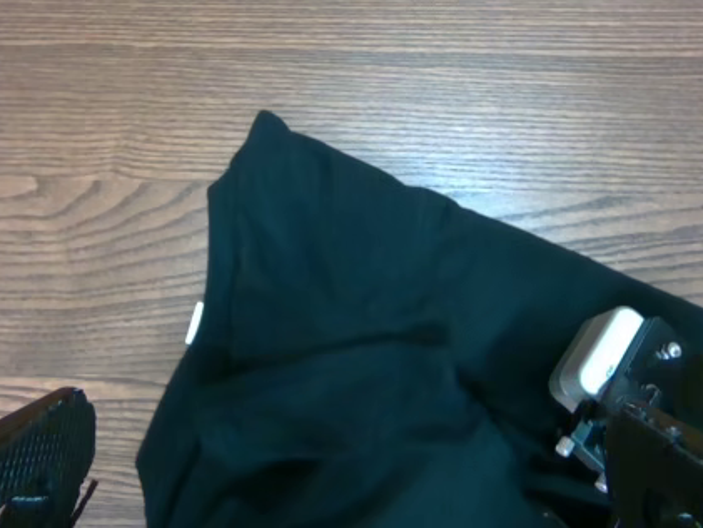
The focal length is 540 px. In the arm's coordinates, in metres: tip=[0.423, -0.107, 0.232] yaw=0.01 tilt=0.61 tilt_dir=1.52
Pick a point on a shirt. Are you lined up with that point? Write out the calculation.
Shirt: at (353, 346)
Going straight down, the gripper lands at: (337, 345)
Offset right in the picture ≈ 0.010 m
Offset up in the picture ≈ 0.000 m
Picture right, in the arm's axes = (cos(yaw), sin(yaw)) = (cos(0.01), sin(0.01)) = (1.000, 0.010)
Picture up, in the arm's axes = (-sin(yaw), cos(yaw)) = (-0.010, 1.000)
Move = offset right × picture right + offset up × picture up = 0.010 × (1.000, 0.010) + 0.000 × (-0.010, 1.000) = (0.010, 0.000) m
New position = tip + move = (0.423, -0.107) + (0.010, 0.000) = (0.433, -0.107) m
Distance to move = √(0.010² + 0.000²) = 0.010 m
Lined up (within 0.02 m)? 0.010 < 0.02, so yes
